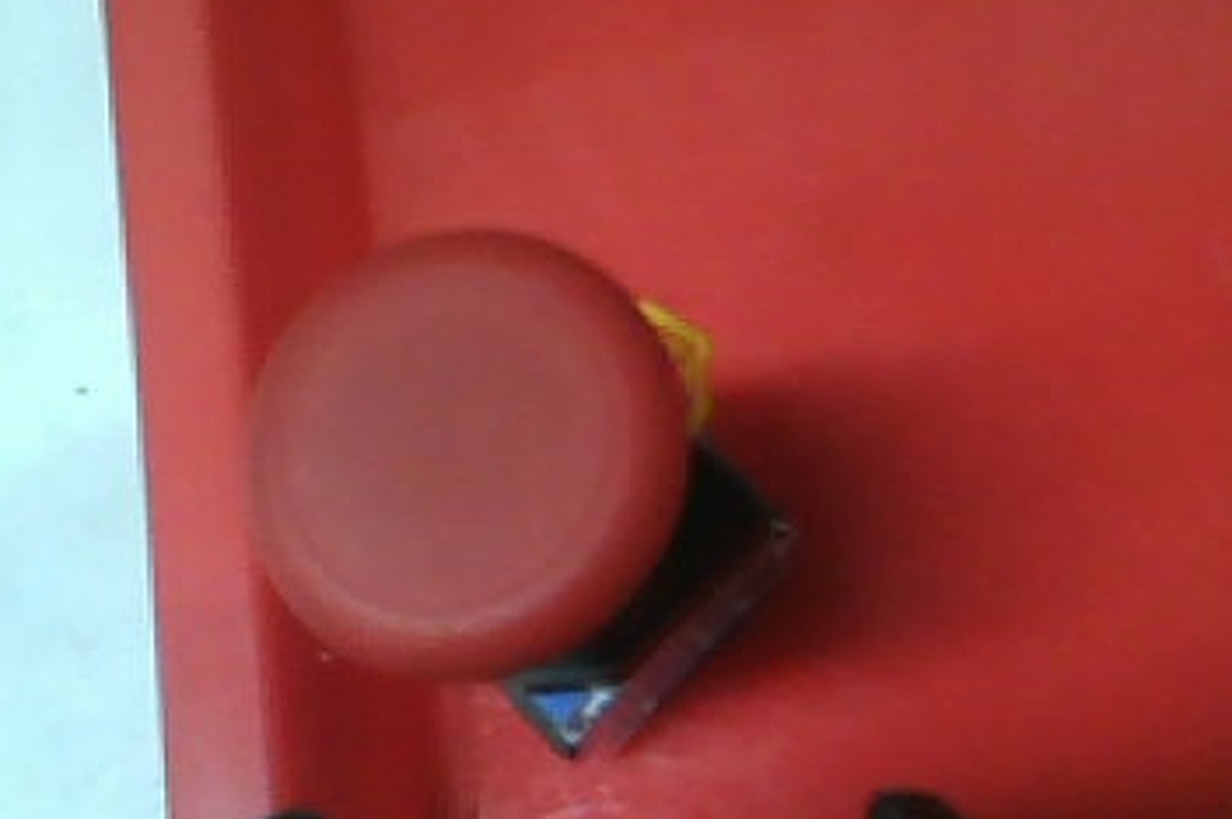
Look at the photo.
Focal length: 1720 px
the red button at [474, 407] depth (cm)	14.5
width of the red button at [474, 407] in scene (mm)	37
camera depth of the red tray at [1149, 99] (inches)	8.8
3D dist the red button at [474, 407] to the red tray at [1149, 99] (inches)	4.8
